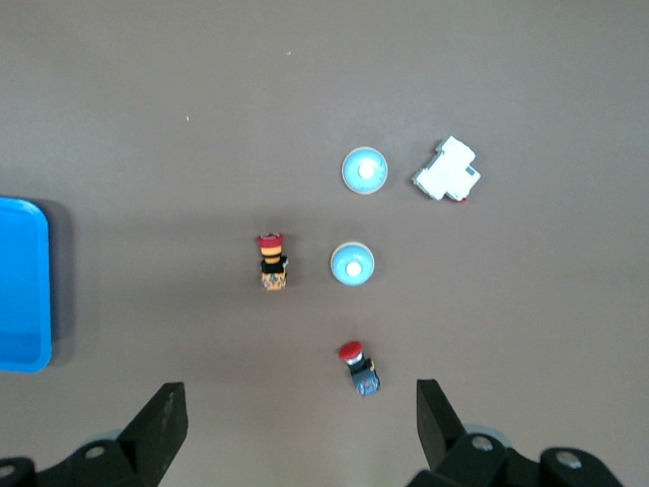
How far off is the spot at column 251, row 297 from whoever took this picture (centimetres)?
59.8 centimetres
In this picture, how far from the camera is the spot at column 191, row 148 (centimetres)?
55.8 centimetres
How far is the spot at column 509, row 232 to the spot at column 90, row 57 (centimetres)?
64.2 centimetres
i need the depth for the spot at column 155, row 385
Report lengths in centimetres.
62.7 centimetres
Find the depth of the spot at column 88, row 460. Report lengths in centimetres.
10.0 centimetres
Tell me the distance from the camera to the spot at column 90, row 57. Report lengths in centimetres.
53.7 centimetres
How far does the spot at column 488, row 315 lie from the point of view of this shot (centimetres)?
59.6 centimetres
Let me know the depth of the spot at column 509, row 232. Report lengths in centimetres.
57.2 centimetres
